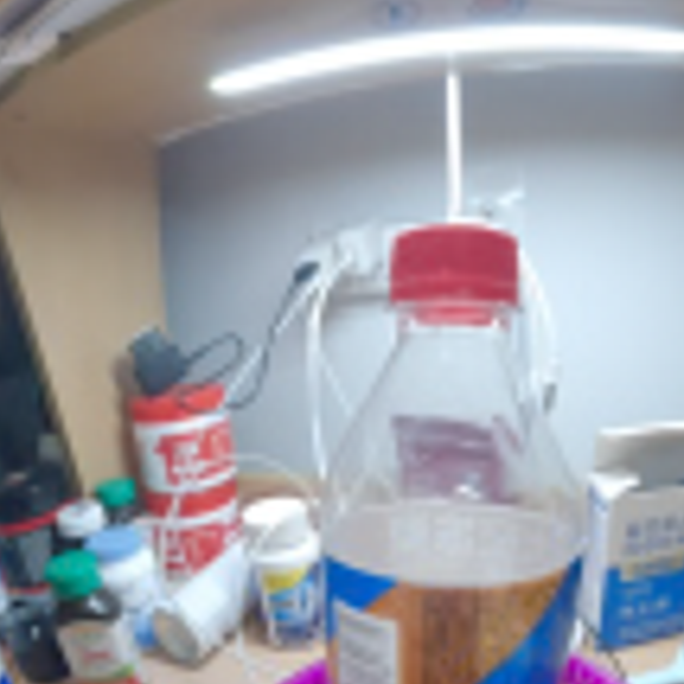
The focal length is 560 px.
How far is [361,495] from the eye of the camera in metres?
0.095

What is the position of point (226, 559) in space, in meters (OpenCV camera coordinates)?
(-0.107, 0.185, 0.458)

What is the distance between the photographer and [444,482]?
0.088 metres

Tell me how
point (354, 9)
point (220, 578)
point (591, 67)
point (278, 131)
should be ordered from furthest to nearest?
point (278, 131) > point (591, 67) > point (220, 578) > point (354, 9)

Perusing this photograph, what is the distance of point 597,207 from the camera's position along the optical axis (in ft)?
1.705

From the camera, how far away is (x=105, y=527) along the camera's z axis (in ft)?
1.455

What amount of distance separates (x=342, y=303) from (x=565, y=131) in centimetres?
30.8

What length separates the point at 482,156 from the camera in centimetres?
55.8

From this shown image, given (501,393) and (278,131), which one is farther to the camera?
(278,131)

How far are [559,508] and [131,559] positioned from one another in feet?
1.320

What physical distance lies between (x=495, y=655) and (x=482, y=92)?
22.85 inches

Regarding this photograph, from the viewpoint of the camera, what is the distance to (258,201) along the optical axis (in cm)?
62.4

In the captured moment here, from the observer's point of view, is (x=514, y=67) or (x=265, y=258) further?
(x=265, y=258)

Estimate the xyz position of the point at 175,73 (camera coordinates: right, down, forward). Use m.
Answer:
(-0.143, -0.222, 0.404)

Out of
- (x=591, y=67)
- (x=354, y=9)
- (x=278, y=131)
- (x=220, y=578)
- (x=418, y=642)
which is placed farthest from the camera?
(x=278, y=131)

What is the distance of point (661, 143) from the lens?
0.485m

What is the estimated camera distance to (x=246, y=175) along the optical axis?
62.7 cm

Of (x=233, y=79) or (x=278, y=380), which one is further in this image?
(x=278, y=380)

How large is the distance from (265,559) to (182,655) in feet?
0.374

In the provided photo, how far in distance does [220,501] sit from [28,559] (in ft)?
0.684

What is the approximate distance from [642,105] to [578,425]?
1.171 ft

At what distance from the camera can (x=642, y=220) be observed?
1.653 feet

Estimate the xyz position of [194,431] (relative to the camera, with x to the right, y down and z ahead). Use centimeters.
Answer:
(-14.0, 7.9, 50.9)
